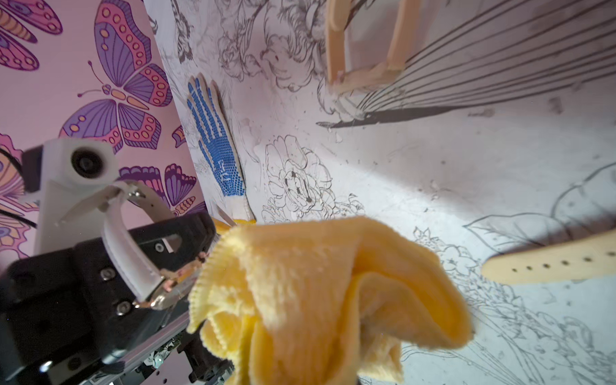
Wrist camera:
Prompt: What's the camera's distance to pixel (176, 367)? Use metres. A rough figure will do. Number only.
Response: 0.36

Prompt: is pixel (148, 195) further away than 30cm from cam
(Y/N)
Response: N

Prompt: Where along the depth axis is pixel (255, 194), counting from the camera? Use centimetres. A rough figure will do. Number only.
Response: 32

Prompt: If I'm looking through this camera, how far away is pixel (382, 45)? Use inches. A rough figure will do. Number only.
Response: 5

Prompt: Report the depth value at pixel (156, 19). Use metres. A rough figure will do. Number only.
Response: 0.35

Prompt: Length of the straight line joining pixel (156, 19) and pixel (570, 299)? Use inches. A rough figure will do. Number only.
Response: 21

